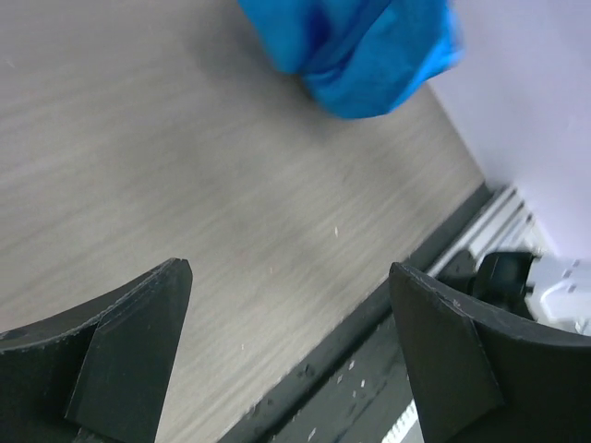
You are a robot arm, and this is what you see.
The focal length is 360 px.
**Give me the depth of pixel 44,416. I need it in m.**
From where the picture was taken, pixel 44,416 is about 0.064m away.

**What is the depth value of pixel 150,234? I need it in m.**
Pixel 150,234 lies at roughly 0.386m from the camera.

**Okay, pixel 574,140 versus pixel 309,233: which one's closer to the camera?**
In the comparison between pixel 574,140 and pixel 309,233, the closer to the camera is pixel 309,233.

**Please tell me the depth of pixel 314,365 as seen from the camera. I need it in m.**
The camera sees pixel 314,365 at a depth of 0.440m.

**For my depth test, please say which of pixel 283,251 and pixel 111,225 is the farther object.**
Comparing how far pixel 283,251 and pixel 111,225 are from the camera, the farther is pixel 283,251.

